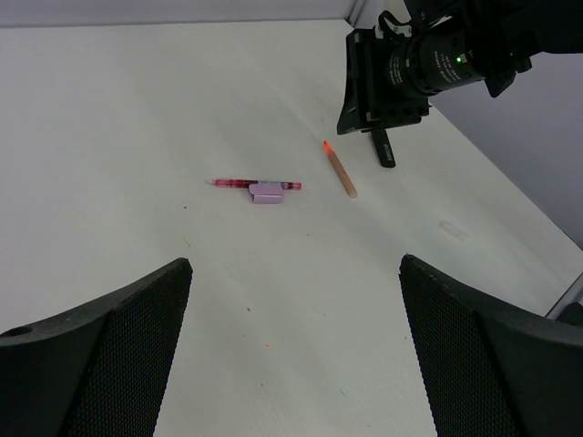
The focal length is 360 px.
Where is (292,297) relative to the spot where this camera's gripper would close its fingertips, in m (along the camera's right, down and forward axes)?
(-0.003, 0.064, 0.233)

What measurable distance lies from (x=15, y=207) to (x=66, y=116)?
0.454 feet

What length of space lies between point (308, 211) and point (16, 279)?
305mm

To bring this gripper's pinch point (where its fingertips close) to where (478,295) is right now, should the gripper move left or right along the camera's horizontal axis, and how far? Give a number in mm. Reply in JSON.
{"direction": "right", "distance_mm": 52}

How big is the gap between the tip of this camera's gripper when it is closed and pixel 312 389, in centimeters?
23.4

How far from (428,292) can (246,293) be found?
0.27 m

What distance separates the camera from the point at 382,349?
0.38 metres

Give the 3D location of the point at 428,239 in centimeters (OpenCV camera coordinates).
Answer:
(18.4, 2.8, 49.8)

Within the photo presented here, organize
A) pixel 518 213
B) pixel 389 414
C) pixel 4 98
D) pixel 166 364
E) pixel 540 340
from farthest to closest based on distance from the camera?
pixel 518 213, pixel 4 98, pixel 389 414, pixel 166 364, pixel 540 340

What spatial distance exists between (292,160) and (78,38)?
0.36m

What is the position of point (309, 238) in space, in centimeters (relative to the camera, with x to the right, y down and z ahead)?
(1.5, 2.3, 43.3)

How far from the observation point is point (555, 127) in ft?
2.06

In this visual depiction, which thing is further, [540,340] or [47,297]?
[47,297]

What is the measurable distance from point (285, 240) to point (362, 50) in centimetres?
22.0

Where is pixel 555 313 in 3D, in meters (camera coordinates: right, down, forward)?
(0.362, 0.131, 0.494)

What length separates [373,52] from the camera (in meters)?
0.35

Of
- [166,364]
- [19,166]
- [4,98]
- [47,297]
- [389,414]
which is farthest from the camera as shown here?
[4,98]

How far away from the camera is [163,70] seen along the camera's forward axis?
20.69 inches

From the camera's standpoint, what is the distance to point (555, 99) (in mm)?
615

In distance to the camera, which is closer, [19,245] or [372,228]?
[19,245]

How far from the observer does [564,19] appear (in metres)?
0.22

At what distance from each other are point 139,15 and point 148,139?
29.0cm

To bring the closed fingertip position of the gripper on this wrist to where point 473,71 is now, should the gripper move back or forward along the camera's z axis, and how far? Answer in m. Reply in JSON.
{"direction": "forward", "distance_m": 0.129}

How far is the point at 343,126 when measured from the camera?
433 millimetres

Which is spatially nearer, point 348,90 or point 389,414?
point 389,414

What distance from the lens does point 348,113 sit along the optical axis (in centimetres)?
41.6

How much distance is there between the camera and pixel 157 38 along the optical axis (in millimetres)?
567
